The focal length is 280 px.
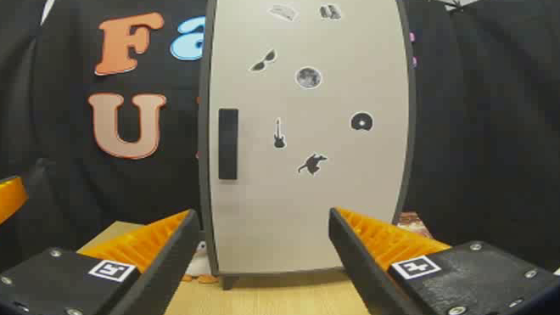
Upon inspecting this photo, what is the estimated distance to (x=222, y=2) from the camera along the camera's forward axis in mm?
414

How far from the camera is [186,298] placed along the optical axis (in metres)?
0.571

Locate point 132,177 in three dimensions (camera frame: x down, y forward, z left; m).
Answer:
(0.108, 0.944, 0.566)

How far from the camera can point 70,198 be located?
86.4 centimetres

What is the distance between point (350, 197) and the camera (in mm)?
517

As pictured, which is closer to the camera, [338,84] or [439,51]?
[338,84]

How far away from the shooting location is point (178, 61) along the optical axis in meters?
0.872

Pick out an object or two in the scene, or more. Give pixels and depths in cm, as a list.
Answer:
- handle [227,144]: 45.9 cm
- cabinet [311,128]: 47.5 cm

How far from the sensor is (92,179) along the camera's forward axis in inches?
35.49

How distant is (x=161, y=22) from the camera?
32.90 inches

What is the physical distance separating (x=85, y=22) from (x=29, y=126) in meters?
0.554

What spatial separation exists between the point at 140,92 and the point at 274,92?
2.211ft

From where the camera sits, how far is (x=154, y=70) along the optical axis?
865 millimetres

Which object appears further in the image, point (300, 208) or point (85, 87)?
point (85, 87)

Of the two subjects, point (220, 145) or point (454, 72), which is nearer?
point (220, 145)

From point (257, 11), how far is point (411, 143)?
1.379 feet

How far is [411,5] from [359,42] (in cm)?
97.7

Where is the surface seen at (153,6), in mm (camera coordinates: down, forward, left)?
(-655, 818, 501)
